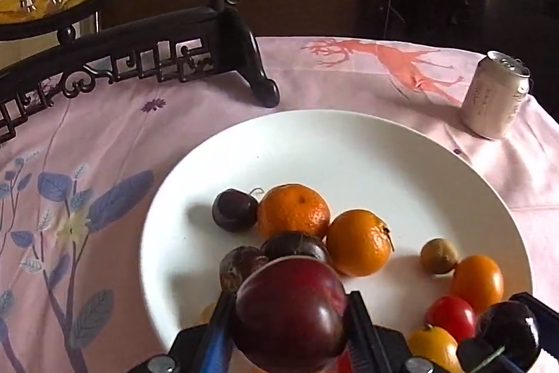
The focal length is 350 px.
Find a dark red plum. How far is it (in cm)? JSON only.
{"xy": [289, 316], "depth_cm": 10.0}
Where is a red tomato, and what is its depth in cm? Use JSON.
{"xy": [452, 316], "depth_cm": 17.3}
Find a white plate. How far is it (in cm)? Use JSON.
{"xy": [346, 151], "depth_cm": 28.8}
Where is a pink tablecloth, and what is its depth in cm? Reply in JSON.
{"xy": [4, 248], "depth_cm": 21.5}
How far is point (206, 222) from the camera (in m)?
0.234
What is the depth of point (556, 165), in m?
0.325
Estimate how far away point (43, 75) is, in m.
0.262
